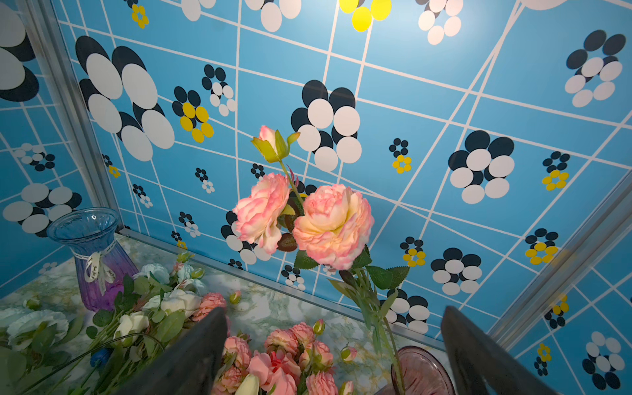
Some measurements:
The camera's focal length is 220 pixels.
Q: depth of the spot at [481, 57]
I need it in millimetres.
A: 359 millimetres
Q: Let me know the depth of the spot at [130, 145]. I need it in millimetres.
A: 591 millimetres
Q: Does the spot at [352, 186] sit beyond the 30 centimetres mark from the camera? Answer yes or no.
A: yes
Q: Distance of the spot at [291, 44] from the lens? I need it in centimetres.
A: 41 centimetres
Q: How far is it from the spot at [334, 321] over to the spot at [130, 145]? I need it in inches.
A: 28 inches
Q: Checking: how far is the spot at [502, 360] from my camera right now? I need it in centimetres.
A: 6 centimetres
